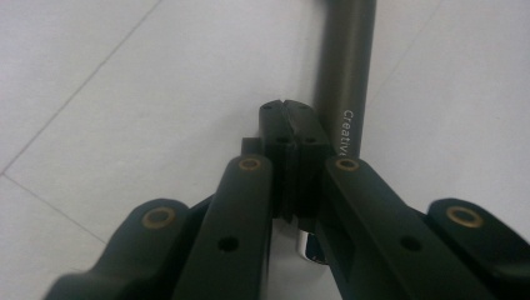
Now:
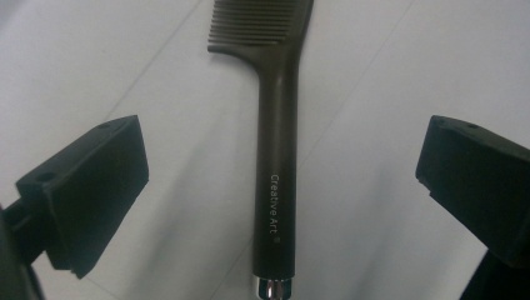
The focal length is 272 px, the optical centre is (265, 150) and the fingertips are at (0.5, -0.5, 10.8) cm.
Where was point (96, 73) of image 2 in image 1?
out of view
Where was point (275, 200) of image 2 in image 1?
[347, 140]
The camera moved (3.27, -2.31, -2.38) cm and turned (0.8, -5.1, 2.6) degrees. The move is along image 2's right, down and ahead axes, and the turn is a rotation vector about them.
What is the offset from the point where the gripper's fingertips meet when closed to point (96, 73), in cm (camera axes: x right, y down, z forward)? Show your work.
Match in image 1: out of view, so can't triangulate
Estimated depth ≈ 13.2 cm
Right of the camera = (x - centre x) · depth / focal length = (96 - 265) · 13.2 / 272 = -8.2 cm
Down from the camera = (y - centre y) · depth / focal length = (73 - 150) · 13.2 / 272 = -3.7 cm
From the fingertips = (right, down, depth) - fingertips = (-8.2, -3.7, 13.2) - (0.5, -0.5, 10.8) = (-8.7, -3.2, 2.4) cm
Would closing now pinch that exact spot? no
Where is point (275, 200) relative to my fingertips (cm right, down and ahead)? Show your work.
Match in image 1: (347, 140)
Lens distortion: small
Without the rotation = (347, 140) rotated by (-0.8, 5.1, -2.6) degrees = (374, 139)
Disparity in x = 374 - 275 = 99 px
Pixels from centre = 374 - 265 = 109 px
Depth = (focal length · move right - pixels from centre · move ahead) / disparity = (272 · 3.27 - 109 · (-2.38)) / 99 = (889.44 - (-259.42)) / 99 = 1148.86 / 99 = 11.6 cm
Right of the camera = (x - centre x) · depth / focal length = (275 - 265) · 11.6 / 272 = 0.4 cm
Down from the camera = (y - centre y) · depth / focal length = (200 - 150) · 11.6 / 272 = 2.1 cm
From the fingertips = (right, down, depth) - fingertips = (0.4, 2.1, 11.6) - (0.5, -0.5, 10.8) = (-0.1, 2.6, 0.8) cm
Would closing now pinch that exact spot? no
